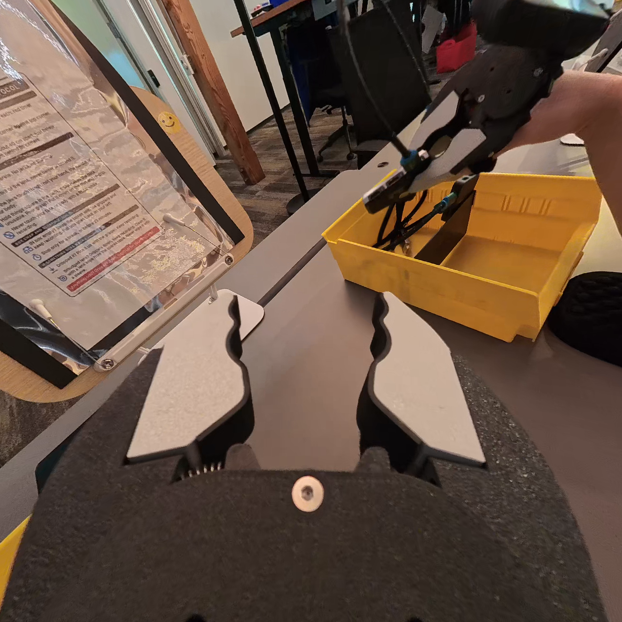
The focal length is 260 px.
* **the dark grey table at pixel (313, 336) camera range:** 0.42 m
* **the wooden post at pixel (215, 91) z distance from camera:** 2.36 m
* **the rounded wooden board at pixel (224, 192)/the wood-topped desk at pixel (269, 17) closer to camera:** the rounded wooden board
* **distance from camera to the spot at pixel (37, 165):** 0.26 m
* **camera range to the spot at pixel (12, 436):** 1.53 m
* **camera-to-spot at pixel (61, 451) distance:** 0.41 m
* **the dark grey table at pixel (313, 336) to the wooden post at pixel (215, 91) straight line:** 2.95 m
